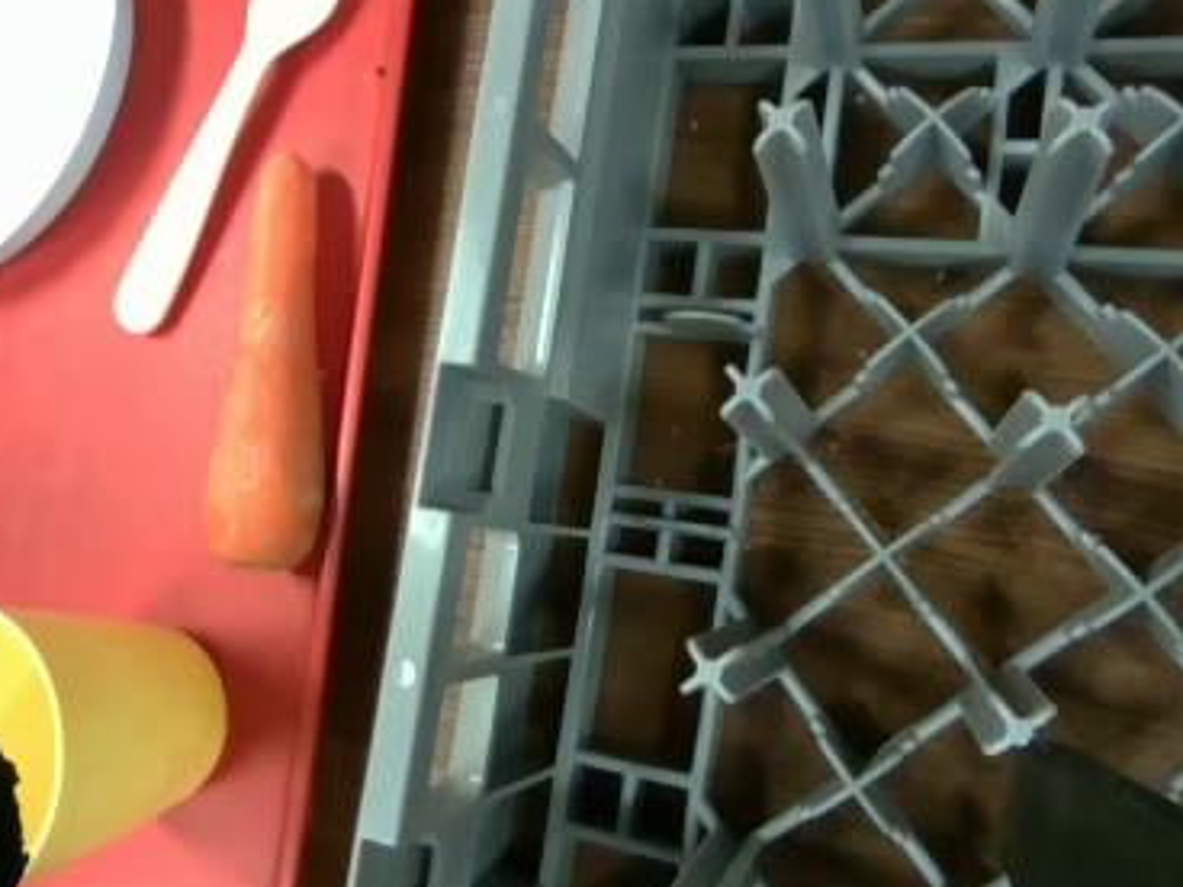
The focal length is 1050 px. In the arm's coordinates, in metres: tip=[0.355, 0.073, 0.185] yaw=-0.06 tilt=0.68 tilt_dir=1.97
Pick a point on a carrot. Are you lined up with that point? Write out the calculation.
Carrot: pixel (265, 499)
Where the gripper would land if lowered straight down: (755, 656)
Gap right in the picture ≈ -0.133 m
Gap up in the picture ≈ 0.041 m
Picture right, in the arm's axes = (cos(yaw), sin(yaw)) = (cos(-0.06), sin(-0.06)) = (0.998, -0.060)
Picture up, in the arm's axes = (-sin(yaw), cos(yaw)) = (0.060, 0.998)
Move = gap right × picture right + gap up × picture up = -0.133 × (0.998, -0.060) + 0.041 × (0.060, 0.998) = (-0.130, 0.049) m
Goal = tip + move = (0.355, 0.073) + (-0.130, 0.049) = (0.225, 0.122) m
Distance to move = √((-0.130)² + 0.049²) = 0.139 m
Lined up (within 0.02 m)? 0.139 ≥ 0.02, so no
